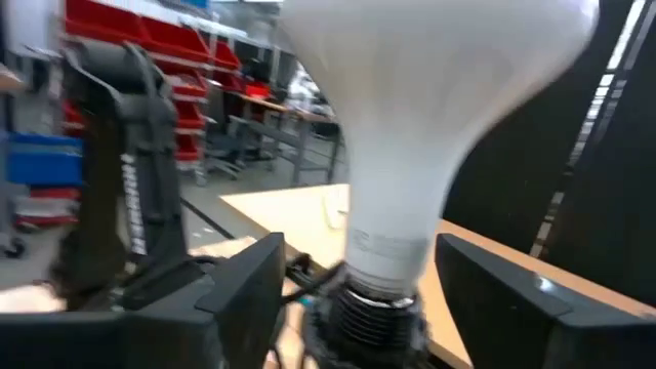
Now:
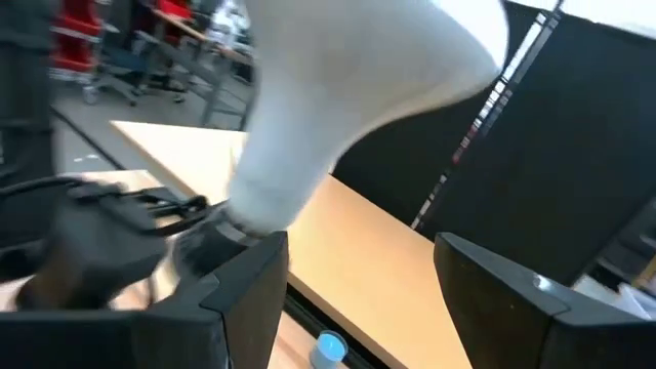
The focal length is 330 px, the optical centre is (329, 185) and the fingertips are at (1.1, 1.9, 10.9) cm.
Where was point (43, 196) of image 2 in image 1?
[182, 274]
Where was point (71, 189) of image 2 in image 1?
[201, 264]
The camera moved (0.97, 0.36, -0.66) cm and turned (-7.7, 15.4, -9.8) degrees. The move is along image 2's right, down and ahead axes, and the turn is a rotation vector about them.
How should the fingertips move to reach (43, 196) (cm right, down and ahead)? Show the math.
Match in image 1: (182, 274)
Lens distortion: small
Corrected for the turn = (182, 274) rotated by (7.7, -15.4, 9.8) degrees = (51, 201)
Disparity in x = 51 - 43 = 8 px, too small to triangulate
Depth by eye ≈ 21.7 cm
Right of the camera ≈ -19.2 cm
Down from the camera ≈ 0.7 cm
Offset = (right, down, depth) - fingertips = (-19.2, 0.7, 21.7) - (1.1, 1.9, 10.9) = (-20.3, -1.2, 10.8) cm
Between the fingers? no
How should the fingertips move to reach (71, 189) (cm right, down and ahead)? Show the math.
Match in image 1: (201, 264)
Lens distortion: small
Corrected for the turn = (201, 264) rotated by (7.7, -15.4, 9.8) degrees = (78, 193)
Disparity in x = 78 - 71 = 7 px, too small to triangulate
Depth by eye ≈ 21.1 cm
Right of the camera ≈ -16.8 cm
Down from the camera ≈ 0.2 cm
Offset = (right, down, depth) - fingertips = (-16.8, 0.2, 21.1) - (1.1, 1.9, 10.9) = (-17.9, -1.7, 10.2) cm
Between the fingers? no
